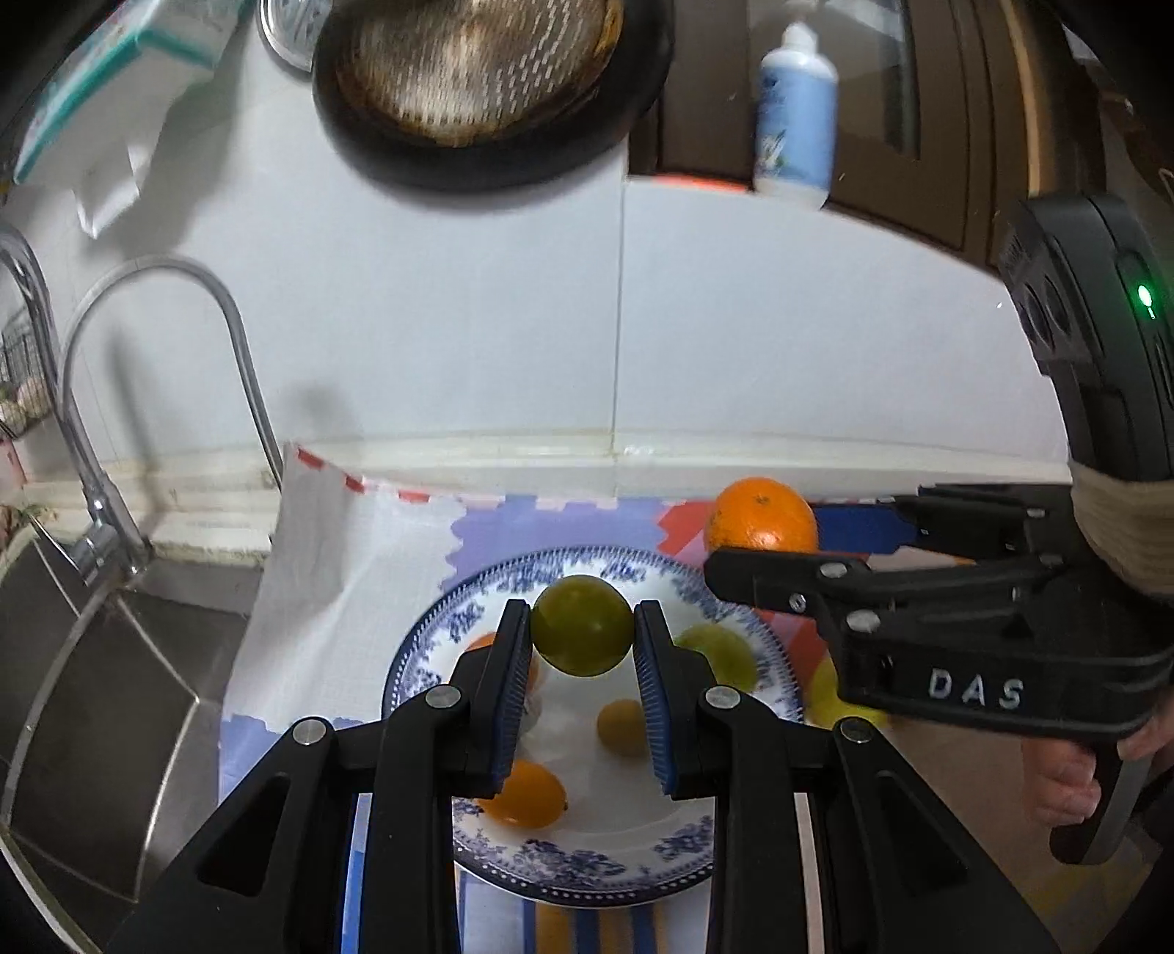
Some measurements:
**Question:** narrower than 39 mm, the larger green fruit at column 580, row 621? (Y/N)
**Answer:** Y

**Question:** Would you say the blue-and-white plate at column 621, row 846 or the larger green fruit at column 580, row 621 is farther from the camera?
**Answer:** the blue-and-white plate

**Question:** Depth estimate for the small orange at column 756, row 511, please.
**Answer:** 5.3 in

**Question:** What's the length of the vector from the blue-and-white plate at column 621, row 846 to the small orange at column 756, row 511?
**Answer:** 5.9 in

